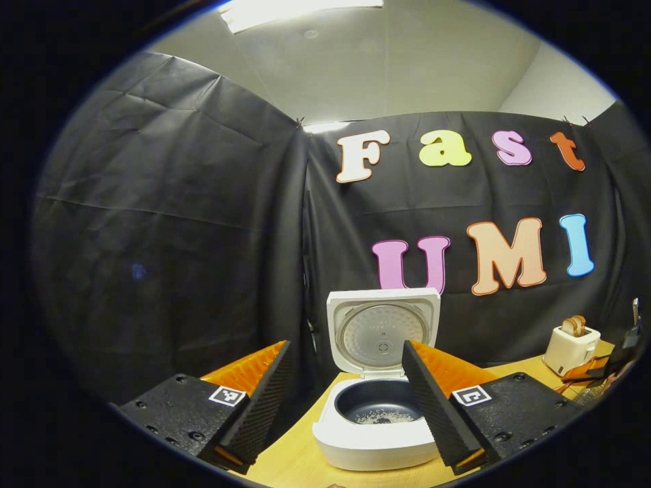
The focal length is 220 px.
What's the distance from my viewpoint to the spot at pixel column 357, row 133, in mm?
962 millimeters.
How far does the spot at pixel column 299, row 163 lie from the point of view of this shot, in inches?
38 inches.
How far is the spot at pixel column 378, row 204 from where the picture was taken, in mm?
849 millimeters.
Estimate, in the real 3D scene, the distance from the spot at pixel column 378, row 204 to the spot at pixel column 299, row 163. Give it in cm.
45 centimeters.
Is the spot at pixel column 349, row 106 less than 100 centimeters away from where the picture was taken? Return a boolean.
False
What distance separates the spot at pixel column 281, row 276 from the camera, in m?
0.79 meters.
